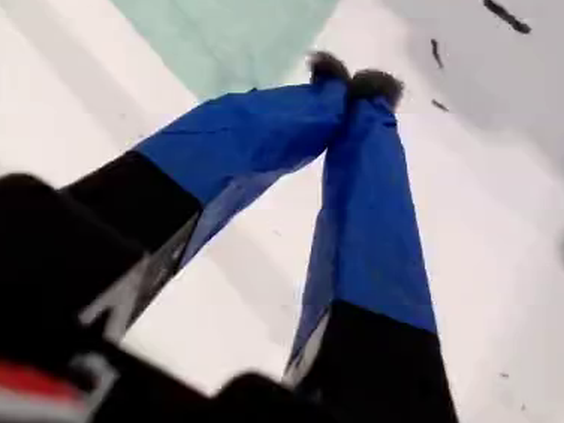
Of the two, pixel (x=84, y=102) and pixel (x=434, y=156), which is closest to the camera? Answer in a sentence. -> Of pixel (x=84, y=102) and pixel (x=434, y=156), nearest the camera position is pixel (x=434, y=156).
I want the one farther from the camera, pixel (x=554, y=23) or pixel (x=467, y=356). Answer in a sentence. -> In terms of distance to the camera, between pixel (x=554, y=23) and pixel (x=467, y=356) the larger belongs to pixel (x=467, y=356).
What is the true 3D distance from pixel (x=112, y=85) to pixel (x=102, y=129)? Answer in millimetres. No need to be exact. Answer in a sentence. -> Pixel (x=112, y=85) and pixel (x=102, y=129) are 30 mm apart.
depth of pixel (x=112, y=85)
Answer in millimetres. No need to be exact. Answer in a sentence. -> Relative to the camera, pixel (x=112, y=85) sits at a depth of 334 mm.
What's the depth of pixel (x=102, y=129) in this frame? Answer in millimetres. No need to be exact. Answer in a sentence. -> The distance from the camera to pixel (x=102, y=129) is 357 mm.
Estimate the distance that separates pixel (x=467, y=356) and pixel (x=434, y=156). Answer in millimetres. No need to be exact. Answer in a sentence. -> As the crow flies, pixel (x=467, y=356) to pixel (x=434, y=156) is 80 mm.
